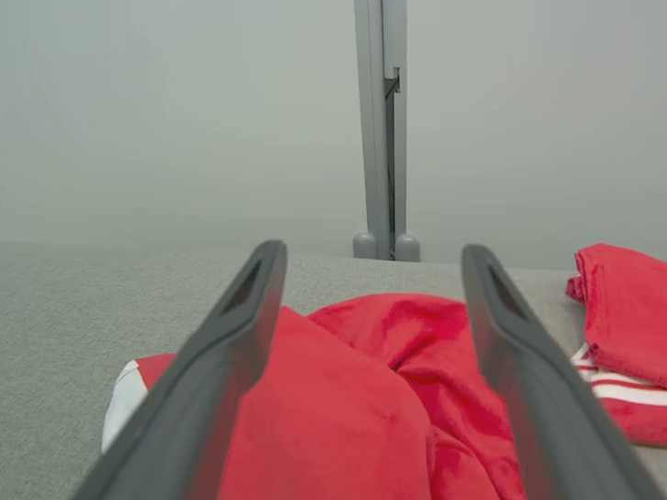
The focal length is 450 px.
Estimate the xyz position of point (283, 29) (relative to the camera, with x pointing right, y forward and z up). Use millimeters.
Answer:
(-70, 609, 305)

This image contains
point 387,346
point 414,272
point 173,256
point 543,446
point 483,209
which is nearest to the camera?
point 543,446

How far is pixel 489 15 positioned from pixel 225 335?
0.588 metres

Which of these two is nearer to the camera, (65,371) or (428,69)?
(65,371)

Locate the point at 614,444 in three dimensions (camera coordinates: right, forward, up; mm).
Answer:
(40, 60, -28)

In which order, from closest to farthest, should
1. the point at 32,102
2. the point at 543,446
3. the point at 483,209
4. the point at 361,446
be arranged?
the point at 543,446 → the point at 361,446 → the point at 483,209 → the point at 32,102

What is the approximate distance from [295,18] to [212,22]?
0.122 metres

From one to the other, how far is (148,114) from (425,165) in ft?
1.469

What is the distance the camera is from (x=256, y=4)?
0.602 metres

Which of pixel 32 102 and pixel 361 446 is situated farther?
pixel 32 102

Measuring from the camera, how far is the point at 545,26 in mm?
519

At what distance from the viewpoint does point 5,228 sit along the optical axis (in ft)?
3.130

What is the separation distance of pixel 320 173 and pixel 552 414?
2.154 feet

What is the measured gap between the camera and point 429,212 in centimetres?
68.8

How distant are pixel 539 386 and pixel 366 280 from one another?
1.101 feet

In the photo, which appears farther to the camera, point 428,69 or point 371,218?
point 371,218

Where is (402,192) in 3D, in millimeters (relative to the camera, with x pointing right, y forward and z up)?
(106, 684, 92)

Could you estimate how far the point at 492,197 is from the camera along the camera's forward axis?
649 millimetres

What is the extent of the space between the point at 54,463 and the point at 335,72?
0.538m

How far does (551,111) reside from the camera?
0.566 m

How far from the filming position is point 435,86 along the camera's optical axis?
1.940ft

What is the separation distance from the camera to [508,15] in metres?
0.525

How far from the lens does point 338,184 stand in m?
0.706
